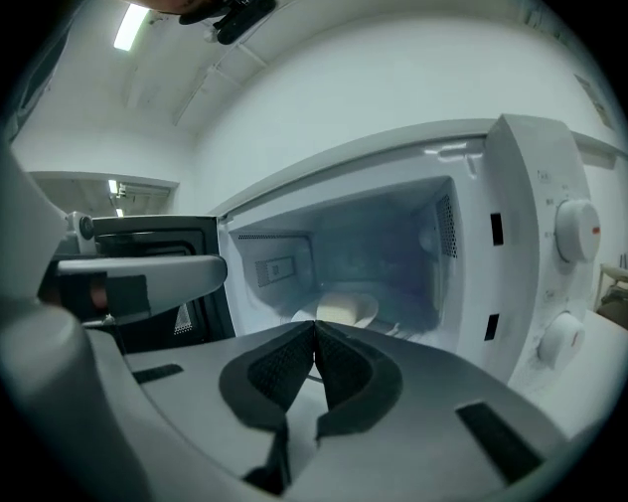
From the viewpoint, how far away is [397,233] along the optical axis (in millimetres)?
335

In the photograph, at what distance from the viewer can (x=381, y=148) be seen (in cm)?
10.0

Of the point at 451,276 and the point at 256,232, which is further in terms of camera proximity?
the point at 256,232

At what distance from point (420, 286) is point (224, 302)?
405mm

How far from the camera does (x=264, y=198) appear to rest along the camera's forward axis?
0.170m

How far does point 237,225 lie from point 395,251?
0.344 m

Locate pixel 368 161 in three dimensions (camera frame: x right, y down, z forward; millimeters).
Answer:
(45, -74, 109)

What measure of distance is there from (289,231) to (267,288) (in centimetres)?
13.9

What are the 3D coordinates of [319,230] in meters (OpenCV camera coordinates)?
(0.016, -0.060, 0.427)

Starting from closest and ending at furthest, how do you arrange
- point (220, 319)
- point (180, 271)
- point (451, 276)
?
point (180, 271), point (451, 276), point (220, 319)

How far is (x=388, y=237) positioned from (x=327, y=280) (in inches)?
8.26

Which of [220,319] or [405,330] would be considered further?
[220,319]

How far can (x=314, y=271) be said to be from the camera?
441mm

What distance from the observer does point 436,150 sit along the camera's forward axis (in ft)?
0.268

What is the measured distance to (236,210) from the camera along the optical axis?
20.1 centimetres

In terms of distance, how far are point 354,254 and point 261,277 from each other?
0.245 m

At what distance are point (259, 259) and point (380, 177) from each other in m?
0.265

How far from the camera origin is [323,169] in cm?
12.8

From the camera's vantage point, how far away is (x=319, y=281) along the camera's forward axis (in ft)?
1.444

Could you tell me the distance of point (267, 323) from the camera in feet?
0.832

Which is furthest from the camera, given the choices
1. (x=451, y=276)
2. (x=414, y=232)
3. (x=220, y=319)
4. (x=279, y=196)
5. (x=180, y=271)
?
(x=414, y=232)

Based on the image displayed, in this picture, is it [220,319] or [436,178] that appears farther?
[220,319]

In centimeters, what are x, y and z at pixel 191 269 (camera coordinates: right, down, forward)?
(-7.6, 1.2, 7.8)
